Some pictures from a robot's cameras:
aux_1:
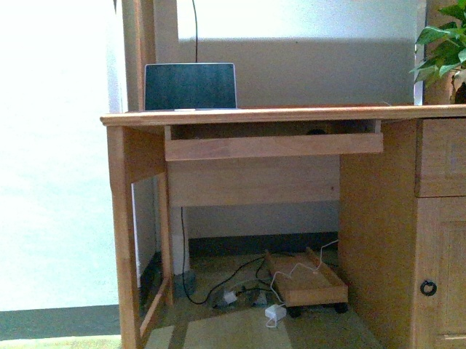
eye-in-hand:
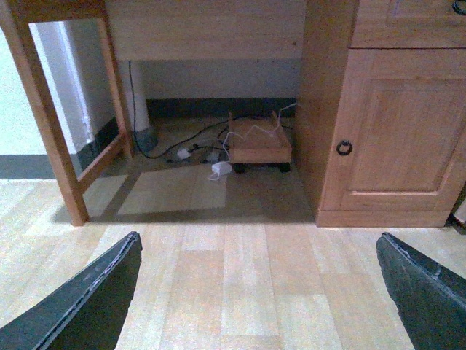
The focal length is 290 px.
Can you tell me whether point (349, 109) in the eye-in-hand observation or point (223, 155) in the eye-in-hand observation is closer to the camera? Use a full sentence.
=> Of point (349, 109) in the eye-in-hand observation and point (223, 155) in the eye-in-hand observation, nearest the camera position is point (349, 109) in the eye-in-hand observation.
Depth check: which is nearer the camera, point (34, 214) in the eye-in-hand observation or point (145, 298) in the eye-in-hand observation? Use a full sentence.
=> Of point (145, 298) in the eye-in-hand observation and point (34, 214) in the eye-in-hand observation, the one nearer the lens is point (145, 298) in the eye-in-hand observation.
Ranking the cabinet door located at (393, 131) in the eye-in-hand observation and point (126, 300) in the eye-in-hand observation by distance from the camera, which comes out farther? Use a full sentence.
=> Out of the cabinet door located at (393, 131) in the eye-in-hand observation and point (126, 300) in the eye-in-hand observation, the one further from the camera is the cabinet door located at (393, 131) in the eye-in-hand observation.
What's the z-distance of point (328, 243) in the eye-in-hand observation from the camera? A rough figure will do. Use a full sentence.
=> The distance between the lens and point (328, 243) in the eye-in-hand observation is 87 centimetres.
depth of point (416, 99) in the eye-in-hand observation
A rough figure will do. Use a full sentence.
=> Seen from the camera, point (416, 99) in the eye-in-hand observation lies at a depth of 72 centimetres.
